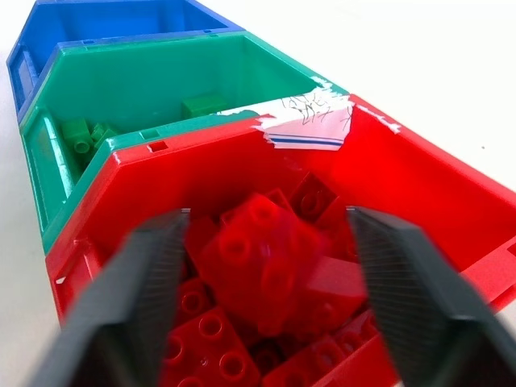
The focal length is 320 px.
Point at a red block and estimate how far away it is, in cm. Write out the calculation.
Pixel: (266, 258)
Edges: (218, 231), (303, 288)
Size in the image = sqrt((303 - 218)^2 + (288 - 231)^2) = 102 px
Actual size ≈ 3.8 cm
Depth = focal length * actual size / size in the image = 320 * 3.8 / 102 = 11.9 cm
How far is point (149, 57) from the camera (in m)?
0.22
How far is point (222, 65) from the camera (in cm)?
25.1
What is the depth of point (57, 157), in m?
0.17
